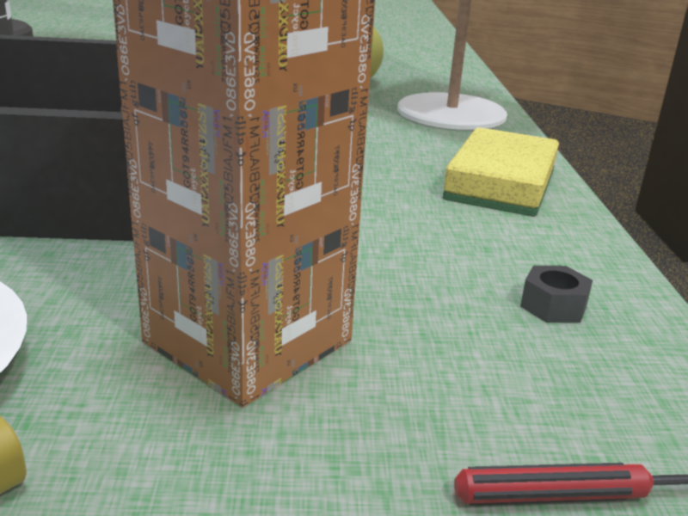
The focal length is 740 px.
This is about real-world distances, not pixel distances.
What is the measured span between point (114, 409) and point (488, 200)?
0.989ft

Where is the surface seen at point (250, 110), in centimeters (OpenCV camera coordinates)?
(-3.2, -5.1, 25.7)

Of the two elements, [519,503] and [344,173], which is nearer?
[519,503]

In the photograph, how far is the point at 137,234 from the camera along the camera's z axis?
0.322 meters

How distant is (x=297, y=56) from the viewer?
265 millimetres

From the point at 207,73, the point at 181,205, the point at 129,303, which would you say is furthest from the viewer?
the point at 129,303

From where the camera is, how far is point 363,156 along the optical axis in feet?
1.039

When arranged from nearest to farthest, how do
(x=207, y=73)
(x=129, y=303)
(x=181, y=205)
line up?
1. (x=207, y=73)
2. (x=181, y=205)
3. (x=129, y=303)

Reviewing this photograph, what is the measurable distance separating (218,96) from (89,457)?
14.4 cm

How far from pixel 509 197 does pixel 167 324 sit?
27.0 centimetres

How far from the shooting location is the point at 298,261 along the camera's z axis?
12.09 inches

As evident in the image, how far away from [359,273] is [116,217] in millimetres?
147

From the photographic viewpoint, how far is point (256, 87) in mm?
255

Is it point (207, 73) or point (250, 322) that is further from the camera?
point (250, 322)

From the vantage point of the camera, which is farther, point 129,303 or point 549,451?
point 129,303

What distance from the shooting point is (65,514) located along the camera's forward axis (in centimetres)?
25.7

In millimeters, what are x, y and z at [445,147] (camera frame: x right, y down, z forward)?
(86, -93, 628)

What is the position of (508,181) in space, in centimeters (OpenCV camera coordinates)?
(11.1, -5.2, 50.2)

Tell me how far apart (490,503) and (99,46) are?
0.463 meters

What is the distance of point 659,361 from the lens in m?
0.360

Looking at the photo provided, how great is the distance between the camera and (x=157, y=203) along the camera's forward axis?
304mm

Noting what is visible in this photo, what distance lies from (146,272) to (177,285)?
2.2 centimetres

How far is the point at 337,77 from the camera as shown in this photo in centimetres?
28.6
